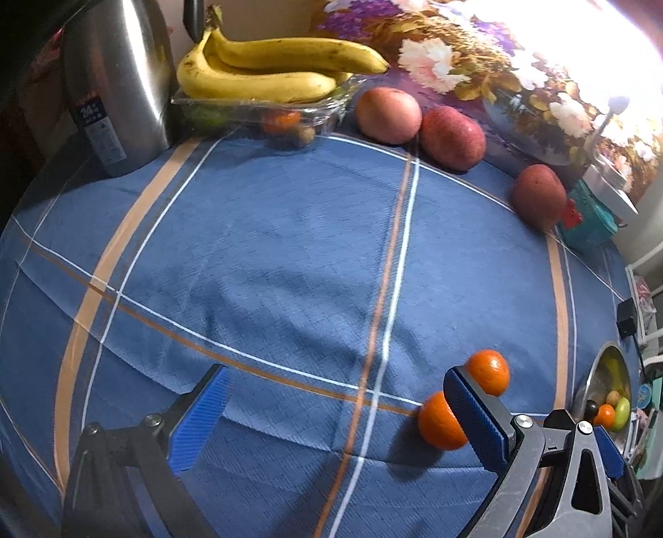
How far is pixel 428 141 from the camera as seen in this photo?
0.229 metres

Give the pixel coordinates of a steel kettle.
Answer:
[116, 83]

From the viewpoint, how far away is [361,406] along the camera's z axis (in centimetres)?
14.7

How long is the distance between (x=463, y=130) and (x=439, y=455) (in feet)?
0.974

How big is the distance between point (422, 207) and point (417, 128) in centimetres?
9.9

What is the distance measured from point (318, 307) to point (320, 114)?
0.545 ft

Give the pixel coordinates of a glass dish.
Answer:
(332, 110)

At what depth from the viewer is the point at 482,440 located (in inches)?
2.69

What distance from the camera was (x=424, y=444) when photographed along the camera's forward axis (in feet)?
0.466

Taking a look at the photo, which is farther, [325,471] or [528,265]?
[528,265]

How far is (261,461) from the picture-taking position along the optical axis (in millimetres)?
125

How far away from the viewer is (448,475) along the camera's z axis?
13.4cm

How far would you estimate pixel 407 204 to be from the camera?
0.212 m

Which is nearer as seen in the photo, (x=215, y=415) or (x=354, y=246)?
(x=215, y=415)

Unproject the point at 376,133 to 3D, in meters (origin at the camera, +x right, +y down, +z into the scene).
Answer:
(0.043, -0.166, 0.229)

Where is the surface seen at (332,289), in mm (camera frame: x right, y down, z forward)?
(-2, -1, 172)

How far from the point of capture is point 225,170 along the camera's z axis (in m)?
0.199

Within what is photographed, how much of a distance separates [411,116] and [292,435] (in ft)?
0.978
